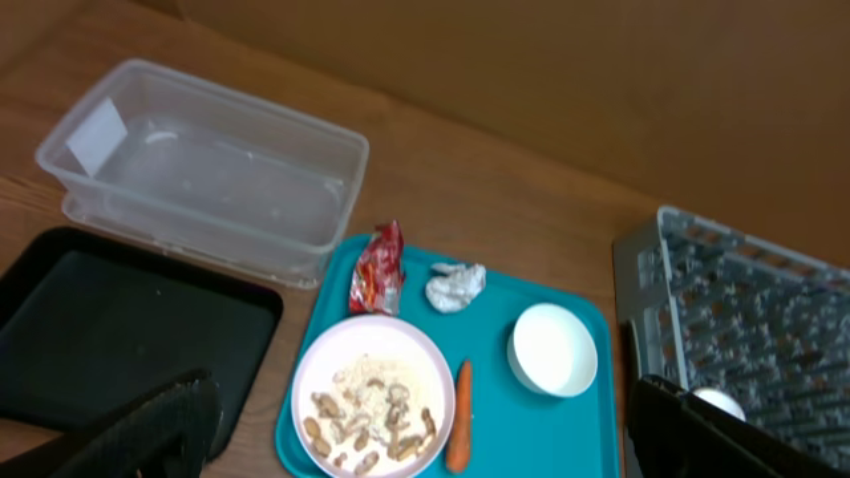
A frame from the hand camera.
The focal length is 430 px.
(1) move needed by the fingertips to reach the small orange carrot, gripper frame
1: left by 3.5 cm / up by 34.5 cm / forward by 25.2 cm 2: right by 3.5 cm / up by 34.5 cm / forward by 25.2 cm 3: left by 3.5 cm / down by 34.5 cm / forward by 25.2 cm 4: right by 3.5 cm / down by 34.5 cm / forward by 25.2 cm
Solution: 4
